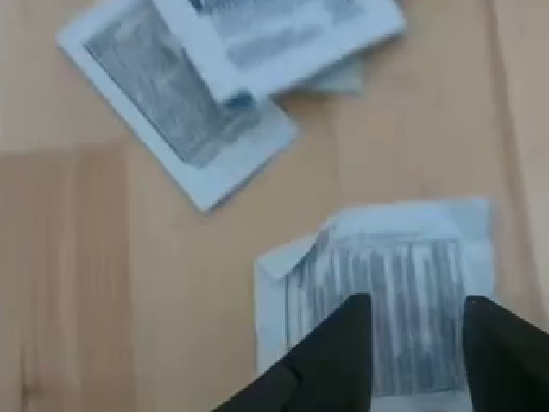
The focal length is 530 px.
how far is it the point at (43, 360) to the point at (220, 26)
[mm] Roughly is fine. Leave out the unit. 91
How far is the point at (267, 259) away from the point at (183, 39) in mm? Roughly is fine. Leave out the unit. 57
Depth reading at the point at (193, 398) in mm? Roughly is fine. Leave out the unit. 123
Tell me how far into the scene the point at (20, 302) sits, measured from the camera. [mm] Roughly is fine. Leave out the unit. 138
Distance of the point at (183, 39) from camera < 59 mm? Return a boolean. False
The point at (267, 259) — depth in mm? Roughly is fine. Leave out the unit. 126
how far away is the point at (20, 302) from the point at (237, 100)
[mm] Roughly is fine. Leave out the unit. 71
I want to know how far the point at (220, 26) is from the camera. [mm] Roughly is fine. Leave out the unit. 137
